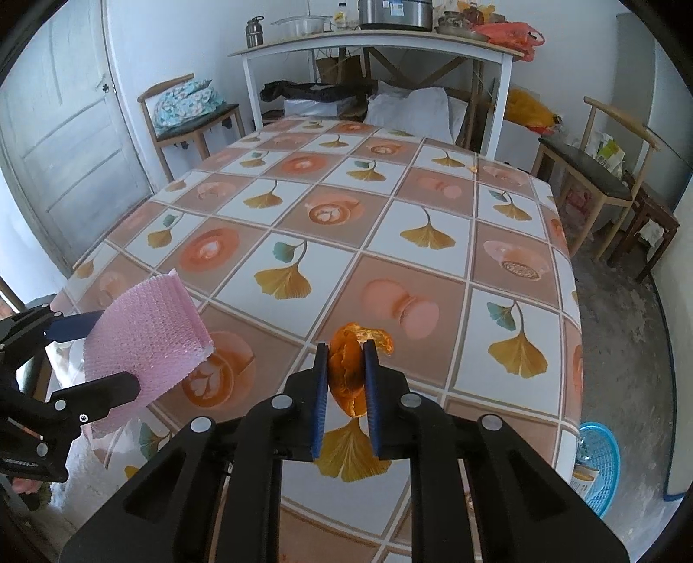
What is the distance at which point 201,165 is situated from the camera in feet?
1.32

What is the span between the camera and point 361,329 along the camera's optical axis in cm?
12.2

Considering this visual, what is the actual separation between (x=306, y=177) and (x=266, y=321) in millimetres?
223

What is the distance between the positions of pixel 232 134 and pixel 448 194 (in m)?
1.52

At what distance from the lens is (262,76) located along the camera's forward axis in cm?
129.1

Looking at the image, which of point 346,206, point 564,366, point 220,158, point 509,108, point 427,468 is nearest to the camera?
point 427,468

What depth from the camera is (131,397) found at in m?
0.10

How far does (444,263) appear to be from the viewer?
0.22m

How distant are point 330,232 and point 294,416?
0.20m

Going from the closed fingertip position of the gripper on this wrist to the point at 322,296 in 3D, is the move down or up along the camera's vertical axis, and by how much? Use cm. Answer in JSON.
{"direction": "up", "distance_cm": 2.9}

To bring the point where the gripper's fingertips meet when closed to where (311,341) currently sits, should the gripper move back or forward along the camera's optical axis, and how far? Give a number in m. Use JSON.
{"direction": "forward", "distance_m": 0.049}

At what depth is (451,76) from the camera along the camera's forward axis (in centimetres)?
138.0

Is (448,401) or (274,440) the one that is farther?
(448,401)

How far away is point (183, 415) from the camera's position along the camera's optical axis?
140 mm

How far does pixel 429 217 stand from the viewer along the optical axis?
0.862ft

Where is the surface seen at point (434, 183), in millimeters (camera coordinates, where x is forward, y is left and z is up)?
(311, -116, 132)

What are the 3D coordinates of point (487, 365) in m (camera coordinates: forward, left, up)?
(0.156, -0.098, -0.054)

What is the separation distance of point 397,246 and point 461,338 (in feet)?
0.34

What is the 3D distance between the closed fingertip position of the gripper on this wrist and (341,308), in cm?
6.9

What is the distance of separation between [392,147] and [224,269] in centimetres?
32.9

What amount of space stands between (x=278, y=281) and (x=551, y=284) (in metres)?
0.25

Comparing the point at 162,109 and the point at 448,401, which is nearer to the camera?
the point at 448,401

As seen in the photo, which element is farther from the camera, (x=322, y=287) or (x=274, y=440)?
(x=322, y=287)

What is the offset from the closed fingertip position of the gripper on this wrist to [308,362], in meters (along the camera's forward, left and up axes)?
(0.039, 0.025, -0.013)

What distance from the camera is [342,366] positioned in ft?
0.36

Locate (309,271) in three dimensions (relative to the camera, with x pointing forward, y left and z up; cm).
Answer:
(22.0, 2.9, 1.3)

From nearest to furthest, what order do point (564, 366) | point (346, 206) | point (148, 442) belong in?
point (148, 442) → point (564, 366) → point (346, 206)
